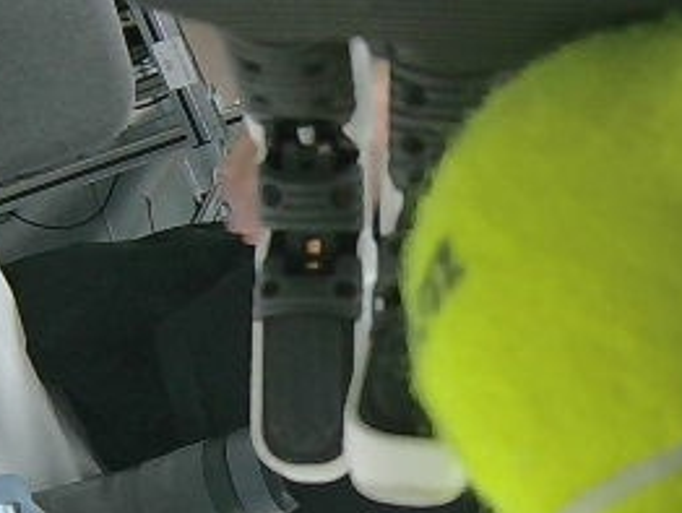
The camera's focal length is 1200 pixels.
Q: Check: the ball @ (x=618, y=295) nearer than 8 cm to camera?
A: no
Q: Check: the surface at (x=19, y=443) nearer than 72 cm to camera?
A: no
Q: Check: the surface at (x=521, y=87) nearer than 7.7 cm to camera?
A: no
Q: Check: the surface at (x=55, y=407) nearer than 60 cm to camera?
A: no
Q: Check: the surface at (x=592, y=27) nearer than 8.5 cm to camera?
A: no
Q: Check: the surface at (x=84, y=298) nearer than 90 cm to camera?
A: no
